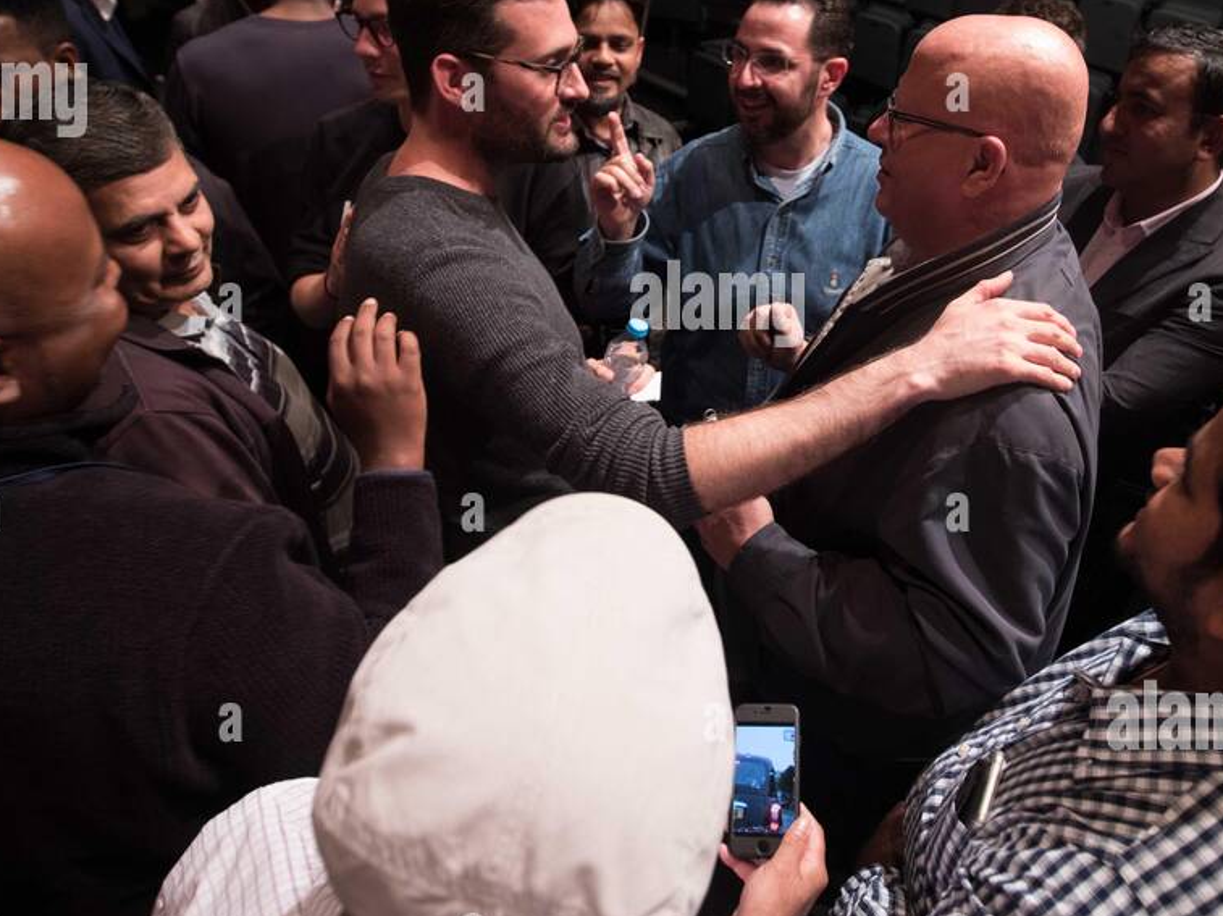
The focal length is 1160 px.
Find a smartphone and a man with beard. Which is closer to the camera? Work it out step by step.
Smartphone: at (761, 779), depth ≈ 106.5 cm
Man with beard: at (1206, 716), depth ≈ 82.3 cm
Compare the depths: 82.3 < 106.5
Closer to the camera: man with beard
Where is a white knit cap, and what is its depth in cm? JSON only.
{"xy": [535, 764], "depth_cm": 55.8}
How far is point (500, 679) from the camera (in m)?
0.575
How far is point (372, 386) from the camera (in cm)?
101.8
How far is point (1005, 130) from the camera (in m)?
1.104
